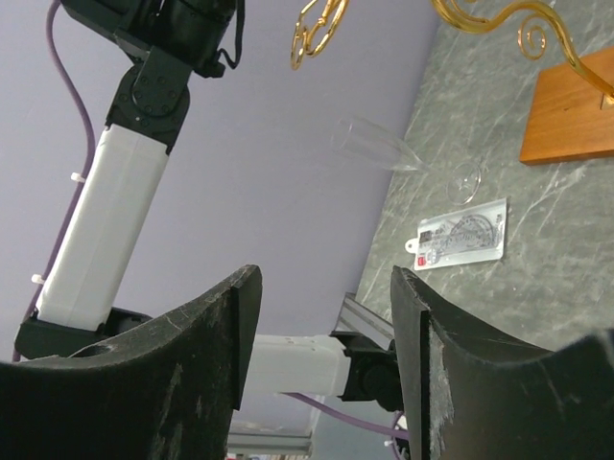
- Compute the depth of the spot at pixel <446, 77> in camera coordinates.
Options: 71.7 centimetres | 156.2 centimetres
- 71.7 centimetres
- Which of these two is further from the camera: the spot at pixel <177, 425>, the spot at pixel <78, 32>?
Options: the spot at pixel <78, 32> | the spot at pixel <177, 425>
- the spot at pixel <78, 32>
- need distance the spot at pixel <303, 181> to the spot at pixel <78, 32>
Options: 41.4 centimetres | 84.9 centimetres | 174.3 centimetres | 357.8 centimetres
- 41.4 centimetres
